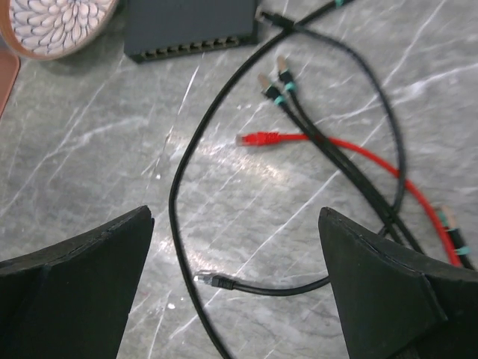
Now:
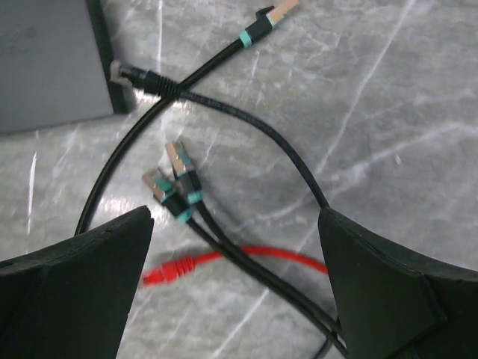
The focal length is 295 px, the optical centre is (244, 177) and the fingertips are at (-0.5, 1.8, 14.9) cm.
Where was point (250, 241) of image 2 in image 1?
[324, 133]
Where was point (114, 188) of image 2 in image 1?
[238, 88]
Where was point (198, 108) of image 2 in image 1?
[302, 40]
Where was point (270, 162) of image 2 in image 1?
[346, 78]
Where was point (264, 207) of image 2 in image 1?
[337, 109]
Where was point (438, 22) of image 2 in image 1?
out of view
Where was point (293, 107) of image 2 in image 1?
[367, 42]
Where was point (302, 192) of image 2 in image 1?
[368, 100]
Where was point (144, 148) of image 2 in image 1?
[262, 64]
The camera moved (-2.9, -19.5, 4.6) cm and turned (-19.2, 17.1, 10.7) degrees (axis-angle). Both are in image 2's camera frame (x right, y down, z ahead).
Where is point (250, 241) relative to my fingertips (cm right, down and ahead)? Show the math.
Same point in image 1: (324, 133)
Lens distortion: small
With the camera's turn undone = (324, 133) rotated by (19.2, -17.1, -10.7) degrees = (218, 18)
Shift in y = 18 - 241 = -223 px
Pixels from centre = 18 - 177 = -159 px
Depth = (focal length · move down - pixels from centre · move ahead) / shift = (295 · (-19.5) - (-159) · 4.6) / (-223) = (-5752.5 - (-731.4)) / (-223) = -5021.1 / (-223) = 22.5 cm
Right of the camera = (x - centre x) · depth / focal length = (250 - 244) · 22.5 / 295 = 0.5 cm
Down from the camera = (y - centre y) · depth / focal length = (241 - 177) · 22.5 / 295 = 4.9 cm
Offset = (right, down, depth) - fingertips = (0.5, 4.9, 22.5) - (-0.5, 1.8, 14.9) = (1.0, 3.1, 7.6) cm
If I closed now, would that point be between the fingertips? no
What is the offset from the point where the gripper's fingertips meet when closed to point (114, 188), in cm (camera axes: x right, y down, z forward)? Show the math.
Same point in image 1: (238, 88)
Lens distortion: small
With the camera's turn undone = (238, 88) rotated by (19.2, -17.1, -10.7) degrees = (104, -36)
Shift in y = -36 - 188 = -224 px
Pixels from centre = -36 - 177 = -213 px
Depth = (focal length · move down - pixels from centre · move ahead) / shift = (295 · (-19.5) - (-213) · 4.6) / (-224) = (-5752.5 - (-979.8)) / (-224) = -4772.7 / (-224) = 21.3 cm
Right of the camera = (x - centre x) · depth / focal length = (114 - 244) · 21.3 / 295 = -9.4 cm
Down from the camera = (y - centre y) · depth / focal length = (188 - 177) · 21.3 / 295 = 0.8 cm
Offset = (right, down, depth) - fingertips = (-9.4, 0.8, 21.3) - (-0.5, 1.8, 14.9) = (-8.9, -1.0, 6.4) cm
If I closed now, would that point be between the fingertips? no
